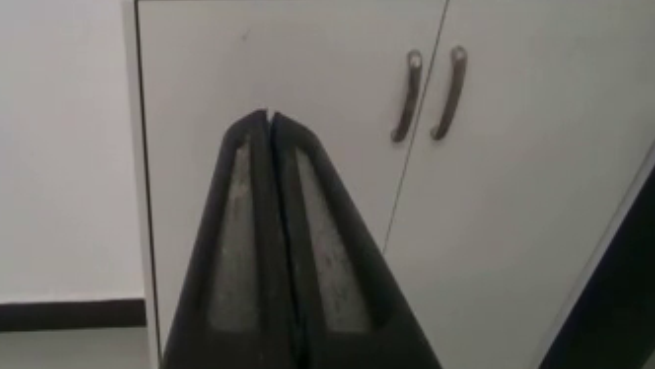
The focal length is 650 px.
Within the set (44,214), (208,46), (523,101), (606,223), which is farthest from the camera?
(44,214)

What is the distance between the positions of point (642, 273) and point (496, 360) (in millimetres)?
216

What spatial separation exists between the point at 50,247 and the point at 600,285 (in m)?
0.791

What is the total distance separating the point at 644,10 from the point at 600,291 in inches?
20.40

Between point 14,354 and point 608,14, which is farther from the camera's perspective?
point 14,354

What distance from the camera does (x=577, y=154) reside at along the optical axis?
64.4 cm

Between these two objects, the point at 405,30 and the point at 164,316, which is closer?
the point at 405,30

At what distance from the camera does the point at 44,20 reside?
698mm

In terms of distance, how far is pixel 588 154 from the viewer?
0.647 m

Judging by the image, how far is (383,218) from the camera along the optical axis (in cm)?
64.5

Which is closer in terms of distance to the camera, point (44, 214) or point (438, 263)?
point (438, 263)

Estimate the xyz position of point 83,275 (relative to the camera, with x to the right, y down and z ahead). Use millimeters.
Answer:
(-388, 146, 981)

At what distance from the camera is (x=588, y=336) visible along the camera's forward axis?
1.001 meters

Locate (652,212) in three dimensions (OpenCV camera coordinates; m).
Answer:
(0.390, 0.033, 0.868)

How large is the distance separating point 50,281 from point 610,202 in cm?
77.9

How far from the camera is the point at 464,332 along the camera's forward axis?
809 mm

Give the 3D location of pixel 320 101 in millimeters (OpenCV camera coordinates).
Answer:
(-8, -68, 532)

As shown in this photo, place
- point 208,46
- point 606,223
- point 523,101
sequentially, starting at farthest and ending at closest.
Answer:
1. point 606,223
2. point 523,101
3. point 208,46

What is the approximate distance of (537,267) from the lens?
0.749m

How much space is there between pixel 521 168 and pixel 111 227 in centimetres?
58.3

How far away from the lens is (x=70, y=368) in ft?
3.251

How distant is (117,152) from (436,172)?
1.433ft

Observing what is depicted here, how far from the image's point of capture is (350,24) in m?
0.492
